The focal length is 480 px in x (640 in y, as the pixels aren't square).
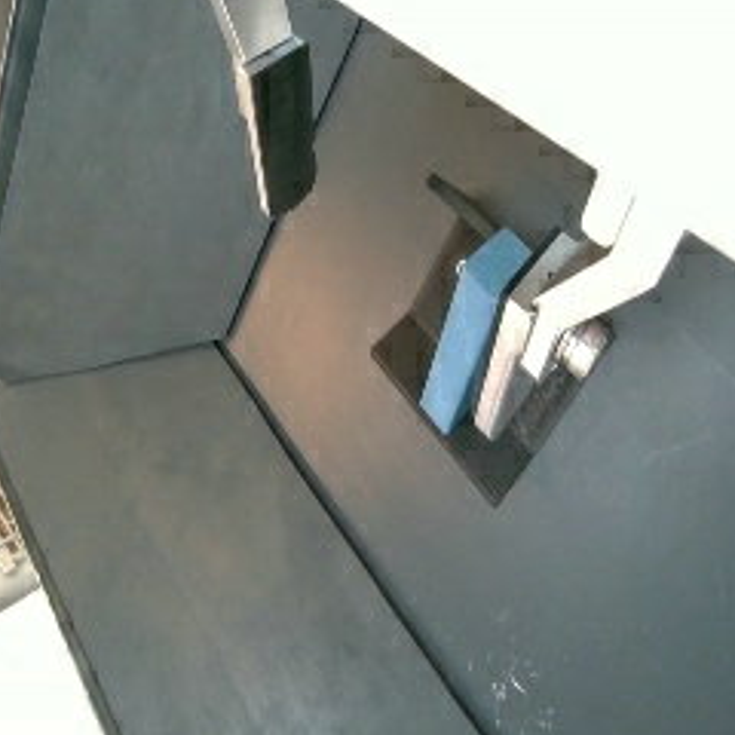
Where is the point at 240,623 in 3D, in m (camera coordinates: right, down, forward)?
(-0.101, 0.153, 0.375)

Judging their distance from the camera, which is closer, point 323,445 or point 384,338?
point 384,338

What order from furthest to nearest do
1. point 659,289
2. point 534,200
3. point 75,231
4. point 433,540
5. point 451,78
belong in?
point 75,231 → point 433,540 → point 451,78 → point 534,200 → point 659,289

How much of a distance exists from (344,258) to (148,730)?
31.1 centimetres

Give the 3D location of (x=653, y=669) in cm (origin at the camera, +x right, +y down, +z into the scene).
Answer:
(18.1, 14.3, 30.0)

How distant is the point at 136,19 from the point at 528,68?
39.0cm

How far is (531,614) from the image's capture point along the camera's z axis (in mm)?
337

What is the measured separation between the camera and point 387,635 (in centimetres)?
37.4

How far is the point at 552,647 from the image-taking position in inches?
13.03

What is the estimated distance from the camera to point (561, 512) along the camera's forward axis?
324 mm

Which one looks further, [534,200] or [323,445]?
[323,445]

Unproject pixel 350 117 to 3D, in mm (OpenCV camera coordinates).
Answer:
(-14, -152, 389)

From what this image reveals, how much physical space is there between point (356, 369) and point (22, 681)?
12.45 inches

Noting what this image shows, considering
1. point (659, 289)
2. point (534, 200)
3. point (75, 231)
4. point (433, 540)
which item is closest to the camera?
point (659, 289)

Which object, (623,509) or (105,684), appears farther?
(105,684)

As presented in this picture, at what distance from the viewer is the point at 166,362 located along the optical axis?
1.525 ft

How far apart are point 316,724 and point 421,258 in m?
0.273

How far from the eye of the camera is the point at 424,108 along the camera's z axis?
14.09 inches

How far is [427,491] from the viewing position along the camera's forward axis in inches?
14.68

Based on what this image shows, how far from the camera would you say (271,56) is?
13.8cm

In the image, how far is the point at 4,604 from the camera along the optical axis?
720 mm

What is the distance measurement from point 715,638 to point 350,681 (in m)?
0.240

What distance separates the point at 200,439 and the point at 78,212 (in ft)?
0.592
